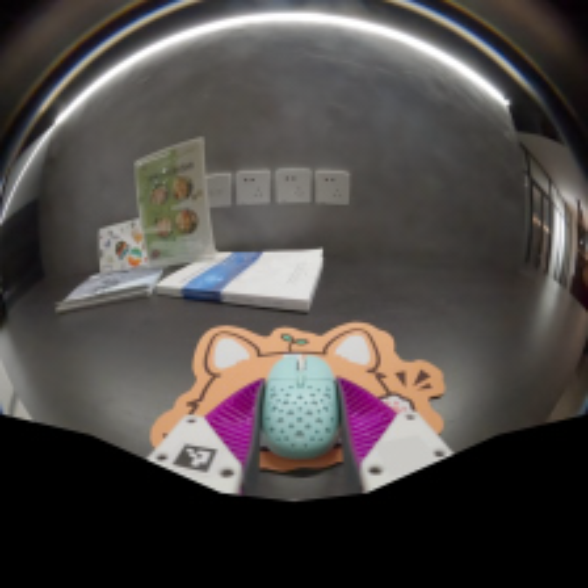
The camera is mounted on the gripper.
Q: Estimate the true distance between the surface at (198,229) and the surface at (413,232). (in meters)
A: 0.598
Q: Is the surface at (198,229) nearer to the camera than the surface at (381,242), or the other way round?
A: surface at (198,229)
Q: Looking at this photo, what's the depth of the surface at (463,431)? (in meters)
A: 0.131
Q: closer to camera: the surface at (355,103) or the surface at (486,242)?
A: surface at (355,103)
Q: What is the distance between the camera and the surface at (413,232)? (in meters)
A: 0.606
